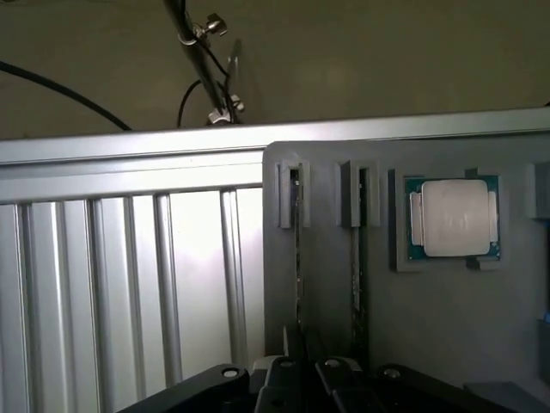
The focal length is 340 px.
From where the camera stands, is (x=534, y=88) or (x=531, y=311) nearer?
(x=531, y=311)

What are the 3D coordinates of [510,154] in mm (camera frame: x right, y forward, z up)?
(141, 200, 33)

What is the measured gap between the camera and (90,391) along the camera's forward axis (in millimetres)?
198

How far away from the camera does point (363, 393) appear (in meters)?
0.087

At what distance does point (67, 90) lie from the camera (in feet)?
1.180

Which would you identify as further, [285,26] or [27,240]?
[285,26]

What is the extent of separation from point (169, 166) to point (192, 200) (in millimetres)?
24

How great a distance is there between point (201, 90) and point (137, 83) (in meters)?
0.205

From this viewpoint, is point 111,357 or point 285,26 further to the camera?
point 285,26

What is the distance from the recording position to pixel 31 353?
0.197m

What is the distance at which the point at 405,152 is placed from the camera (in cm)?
19.6

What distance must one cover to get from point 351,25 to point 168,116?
0.654m

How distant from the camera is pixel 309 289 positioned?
192 millimetres

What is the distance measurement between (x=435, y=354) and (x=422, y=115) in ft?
0.465

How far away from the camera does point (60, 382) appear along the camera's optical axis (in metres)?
0.197

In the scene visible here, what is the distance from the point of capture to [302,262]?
0.625 ft

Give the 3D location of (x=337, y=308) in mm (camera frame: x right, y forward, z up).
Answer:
(36, 192, -56)
